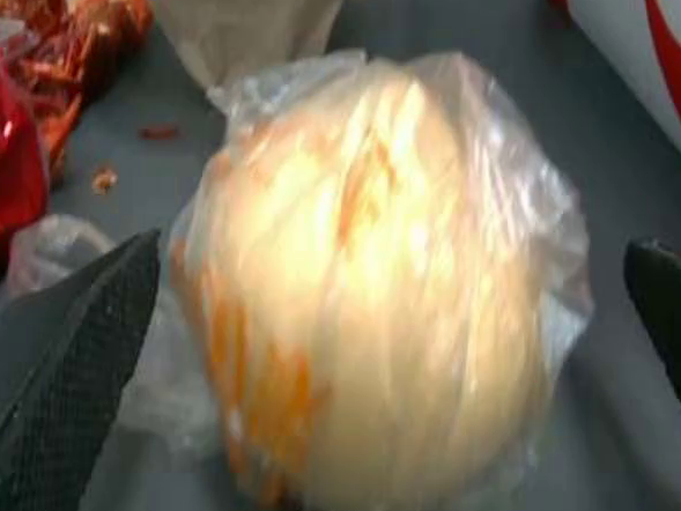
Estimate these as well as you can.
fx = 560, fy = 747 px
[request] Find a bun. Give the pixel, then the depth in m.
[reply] <377, 294>, 0.09 metres
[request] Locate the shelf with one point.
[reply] I'd need a view that shows the shelf, and this one doesn't.
